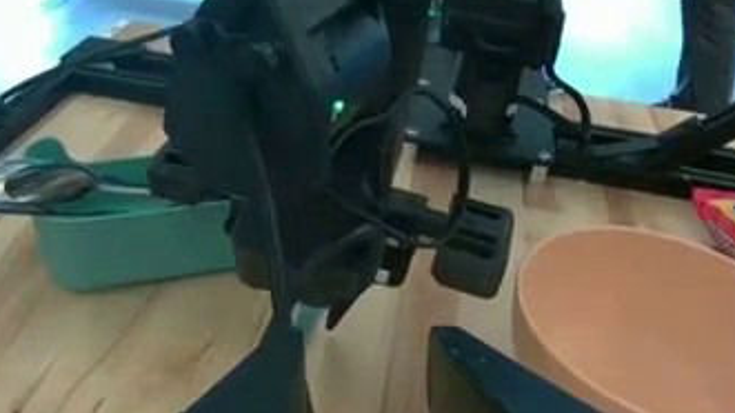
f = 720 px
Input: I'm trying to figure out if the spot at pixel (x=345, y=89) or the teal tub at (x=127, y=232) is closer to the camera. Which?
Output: The spot at pixel (x=345, y=89).
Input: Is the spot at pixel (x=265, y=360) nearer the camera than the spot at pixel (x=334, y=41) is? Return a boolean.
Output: True
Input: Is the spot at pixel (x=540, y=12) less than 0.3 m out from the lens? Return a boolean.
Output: False
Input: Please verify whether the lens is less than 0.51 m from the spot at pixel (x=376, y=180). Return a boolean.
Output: True
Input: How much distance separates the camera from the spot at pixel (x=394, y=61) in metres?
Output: 0.286 m.
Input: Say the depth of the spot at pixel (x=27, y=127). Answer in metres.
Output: 0.570 m.
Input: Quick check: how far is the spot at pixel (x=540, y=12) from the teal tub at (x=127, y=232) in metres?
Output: 0.334 m.
